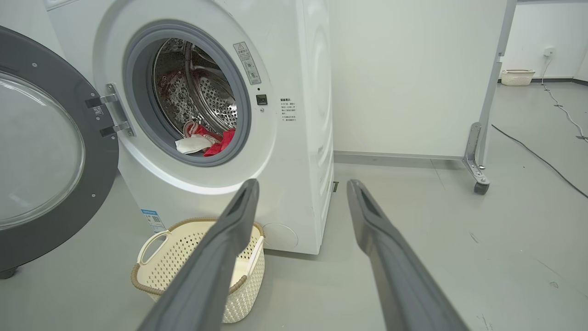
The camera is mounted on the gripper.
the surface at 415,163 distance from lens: 1089 mm.
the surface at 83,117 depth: 481 mm.
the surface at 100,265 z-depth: 708 mm.
